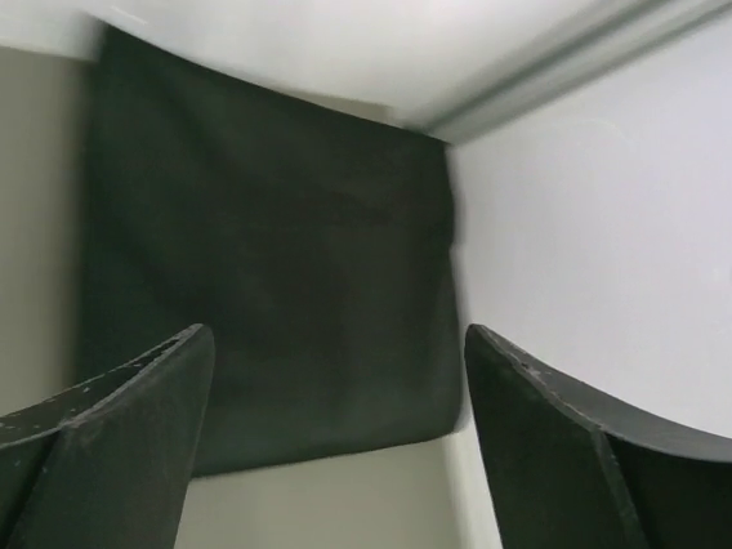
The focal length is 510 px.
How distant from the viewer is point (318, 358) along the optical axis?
27.4 centimetres

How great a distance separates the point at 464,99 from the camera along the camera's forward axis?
375 mm

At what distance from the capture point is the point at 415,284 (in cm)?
32.2

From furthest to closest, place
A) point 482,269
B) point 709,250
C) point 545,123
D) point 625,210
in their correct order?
point 482,269 → point 545,123 → point 625,210 → point 709,250

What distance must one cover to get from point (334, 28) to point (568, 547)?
0.273 metres

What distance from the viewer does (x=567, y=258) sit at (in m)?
0.330

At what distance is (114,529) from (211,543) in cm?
18.3

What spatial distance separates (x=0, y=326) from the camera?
0.206m

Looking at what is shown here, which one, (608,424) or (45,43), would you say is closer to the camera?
(608,424)

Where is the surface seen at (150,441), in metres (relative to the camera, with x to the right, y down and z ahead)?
(-0.043, 0.033, 0.099)

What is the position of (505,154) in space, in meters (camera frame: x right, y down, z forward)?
(0.100, -0.086, 0.363)

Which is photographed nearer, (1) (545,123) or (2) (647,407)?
(2) (647,407)

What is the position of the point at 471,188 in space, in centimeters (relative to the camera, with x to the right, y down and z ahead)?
(8.1, -6.6, 39.0)

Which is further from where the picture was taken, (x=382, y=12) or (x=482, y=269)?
(x=482, y=269)

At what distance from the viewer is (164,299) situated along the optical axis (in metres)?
0.235

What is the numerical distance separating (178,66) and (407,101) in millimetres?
185

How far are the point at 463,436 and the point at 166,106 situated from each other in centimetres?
28.2

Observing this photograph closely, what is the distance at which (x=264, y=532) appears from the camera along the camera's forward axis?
0.259 m

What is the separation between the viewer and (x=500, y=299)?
0.372 metres

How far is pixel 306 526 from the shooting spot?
0.273 metres

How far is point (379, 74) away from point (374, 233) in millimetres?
112

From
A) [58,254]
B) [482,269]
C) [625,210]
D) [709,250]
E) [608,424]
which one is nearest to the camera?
[608,424]

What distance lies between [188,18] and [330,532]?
283mm
